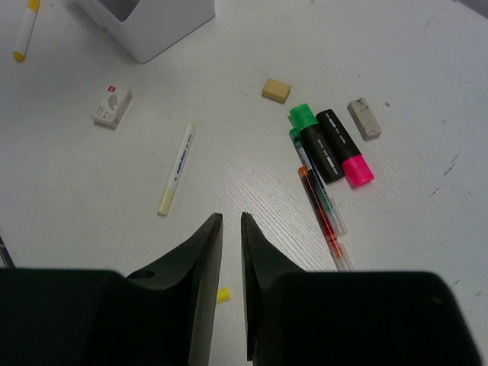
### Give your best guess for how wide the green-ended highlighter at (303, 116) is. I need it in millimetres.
I'd estimate 27 millimetres.

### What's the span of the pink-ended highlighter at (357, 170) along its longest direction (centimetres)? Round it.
Maybe 10 centimetres.

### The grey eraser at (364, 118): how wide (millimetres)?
About 25 millimetres.

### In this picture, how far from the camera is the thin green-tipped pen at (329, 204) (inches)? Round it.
Estimated at 13 inches.

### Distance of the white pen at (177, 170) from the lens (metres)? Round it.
The depth is 0.36 metres.

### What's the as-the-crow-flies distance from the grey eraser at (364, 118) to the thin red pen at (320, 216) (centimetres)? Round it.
14 centimetres or so.

